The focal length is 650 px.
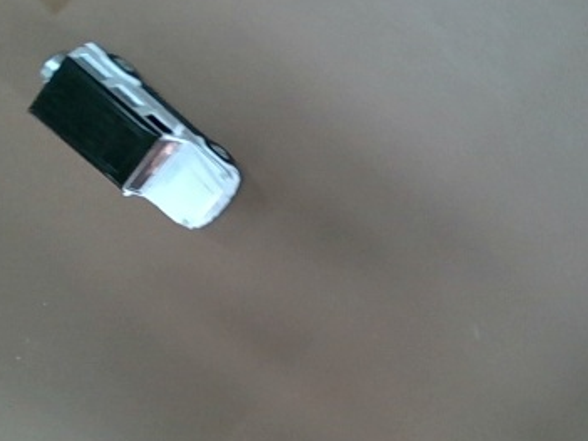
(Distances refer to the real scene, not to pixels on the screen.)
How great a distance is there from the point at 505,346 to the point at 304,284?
0.468 ft

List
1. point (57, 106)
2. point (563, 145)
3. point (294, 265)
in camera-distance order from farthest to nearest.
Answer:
point (294, 265), point (563, 145), point (57, 106)

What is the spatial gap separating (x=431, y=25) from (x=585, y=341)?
0.756 feet

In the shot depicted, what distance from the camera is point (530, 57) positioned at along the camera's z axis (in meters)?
0.39

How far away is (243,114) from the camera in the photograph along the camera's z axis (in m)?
0.42

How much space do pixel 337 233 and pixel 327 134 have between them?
0.214 feet

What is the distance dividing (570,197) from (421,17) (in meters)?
0.14

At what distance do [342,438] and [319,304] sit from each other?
105 mm

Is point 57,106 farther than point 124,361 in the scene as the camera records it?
No

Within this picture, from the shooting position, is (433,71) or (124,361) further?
(124,361)

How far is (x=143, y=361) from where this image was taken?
468 millimetres

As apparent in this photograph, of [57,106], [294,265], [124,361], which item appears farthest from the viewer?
[124,361]

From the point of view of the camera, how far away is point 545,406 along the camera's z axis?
17.43 inches

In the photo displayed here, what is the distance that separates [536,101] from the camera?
39.3 cm

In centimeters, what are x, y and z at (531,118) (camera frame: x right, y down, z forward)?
(14.6, -6.3, 39.6)

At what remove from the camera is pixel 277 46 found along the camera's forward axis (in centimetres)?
40.3

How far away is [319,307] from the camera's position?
1.453 feet

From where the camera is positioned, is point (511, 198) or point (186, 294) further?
point (186, 294)

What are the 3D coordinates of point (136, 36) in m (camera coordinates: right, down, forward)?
(-0.099, -0.116, 0.412)

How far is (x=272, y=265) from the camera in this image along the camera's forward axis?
0.44 m

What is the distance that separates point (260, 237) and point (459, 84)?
16.0 centimetres

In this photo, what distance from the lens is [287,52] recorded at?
0.40 meters

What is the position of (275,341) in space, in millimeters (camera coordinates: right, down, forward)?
(-13, 85, 453)
